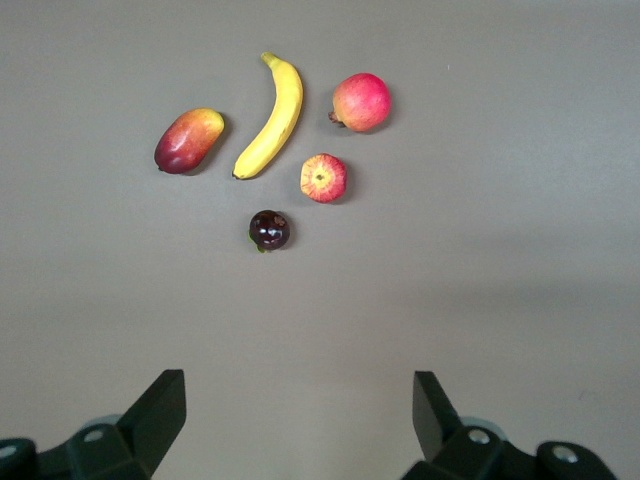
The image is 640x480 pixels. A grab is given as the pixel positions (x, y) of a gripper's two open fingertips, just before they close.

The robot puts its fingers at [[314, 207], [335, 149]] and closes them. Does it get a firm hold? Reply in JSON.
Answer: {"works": true}

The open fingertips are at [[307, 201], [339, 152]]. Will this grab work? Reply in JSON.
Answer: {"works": true}

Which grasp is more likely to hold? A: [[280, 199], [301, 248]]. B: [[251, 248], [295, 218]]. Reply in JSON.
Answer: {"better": "B", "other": "slips"}

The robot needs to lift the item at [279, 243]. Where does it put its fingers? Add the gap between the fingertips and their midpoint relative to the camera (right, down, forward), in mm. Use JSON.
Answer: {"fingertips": [[263, 204], [279, 254]], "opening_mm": 81, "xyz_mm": [-79, -23, 594]}

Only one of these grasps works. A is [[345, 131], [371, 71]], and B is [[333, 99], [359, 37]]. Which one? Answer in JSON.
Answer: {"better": "A", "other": "finger_hits_object"}

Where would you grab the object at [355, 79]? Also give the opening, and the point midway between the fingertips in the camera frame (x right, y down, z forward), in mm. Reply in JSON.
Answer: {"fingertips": [[328, 108], [392, 98]], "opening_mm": 90, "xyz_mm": [51, -195, 536]}

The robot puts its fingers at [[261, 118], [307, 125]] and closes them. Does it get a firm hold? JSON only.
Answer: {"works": true}

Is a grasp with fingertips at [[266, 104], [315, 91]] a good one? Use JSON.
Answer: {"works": true}

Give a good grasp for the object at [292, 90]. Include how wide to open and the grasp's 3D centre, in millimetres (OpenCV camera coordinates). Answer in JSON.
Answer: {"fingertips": [[265, 119], [303, 128]], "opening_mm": 60, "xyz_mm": [-59, -181, 582]}

